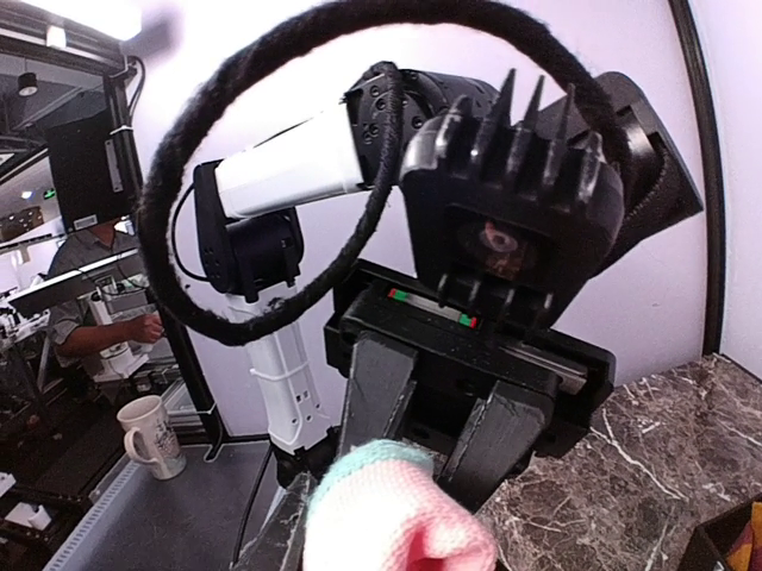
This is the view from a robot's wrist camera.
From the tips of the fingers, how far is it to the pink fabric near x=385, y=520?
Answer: Roughly 1.7 in.
